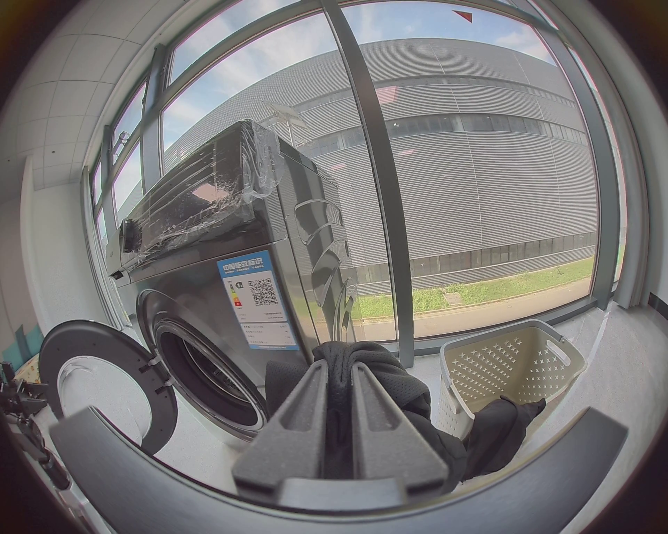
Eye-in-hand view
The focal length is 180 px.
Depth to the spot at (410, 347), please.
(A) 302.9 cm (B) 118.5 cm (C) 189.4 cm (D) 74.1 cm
D
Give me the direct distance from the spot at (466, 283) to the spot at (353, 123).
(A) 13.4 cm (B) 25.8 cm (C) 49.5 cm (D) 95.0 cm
D
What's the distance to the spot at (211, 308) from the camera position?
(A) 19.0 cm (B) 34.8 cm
A
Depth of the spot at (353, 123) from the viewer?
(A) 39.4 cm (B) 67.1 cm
B
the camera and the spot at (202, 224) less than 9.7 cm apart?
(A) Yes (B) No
B
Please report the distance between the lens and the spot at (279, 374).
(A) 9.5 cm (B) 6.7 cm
A
